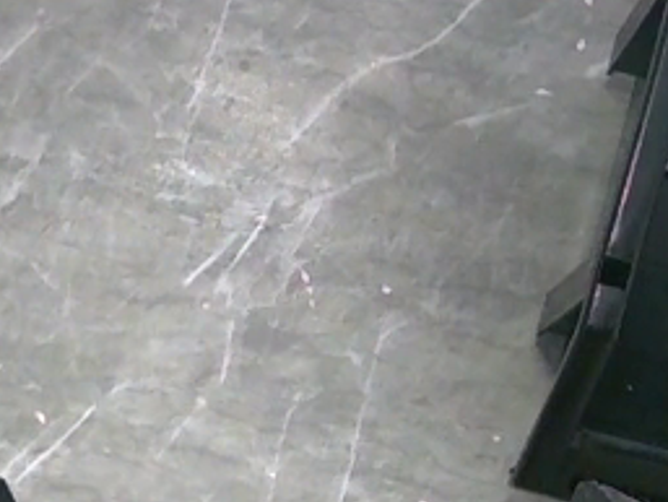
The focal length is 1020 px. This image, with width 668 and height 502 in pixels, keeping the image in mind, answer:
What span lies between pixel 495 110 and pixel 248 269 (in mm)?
97

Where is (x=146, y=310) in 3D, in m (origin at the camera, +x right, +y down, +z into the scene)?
(-0.061, 0.020, 0.334)

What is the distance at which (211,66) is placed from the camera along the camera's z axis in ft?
1.16

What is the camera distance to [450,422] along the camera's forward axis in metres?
0.32

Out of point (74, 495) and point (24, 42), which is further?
point (24, 42)

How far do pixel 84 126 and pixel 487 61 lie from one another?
136 millimetres

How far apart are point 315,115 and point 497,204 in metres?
0.07

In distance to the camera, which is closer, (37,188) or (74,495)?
(74,495)

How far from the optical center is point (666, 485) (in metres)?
0.28

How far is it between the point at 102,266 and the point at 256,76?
82 mm

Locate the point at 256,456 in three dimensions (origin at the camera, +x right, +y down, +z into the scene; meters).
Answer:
(-0.025, 0.066, 0.323)

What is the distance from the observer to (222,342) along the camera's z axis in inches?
13.04

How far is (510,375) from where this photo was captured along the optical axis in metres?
0.33

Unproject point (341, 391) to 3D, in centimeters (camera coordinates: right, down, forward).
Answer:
(0.3, 4.6, 32.7)

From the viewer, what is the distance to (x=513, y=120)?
346 mm

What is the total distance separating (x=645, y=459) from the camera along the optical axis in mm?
279

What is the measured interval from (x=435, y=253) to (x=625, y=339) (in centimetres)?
6.7

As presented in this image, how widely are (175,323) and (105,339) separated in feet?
0.08

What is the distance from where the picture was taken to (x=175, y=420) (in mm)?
326

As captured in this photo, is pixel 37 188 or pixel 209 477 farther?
pixel 37 188

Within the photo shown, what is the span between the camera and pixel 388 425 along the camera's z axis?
32.4cm
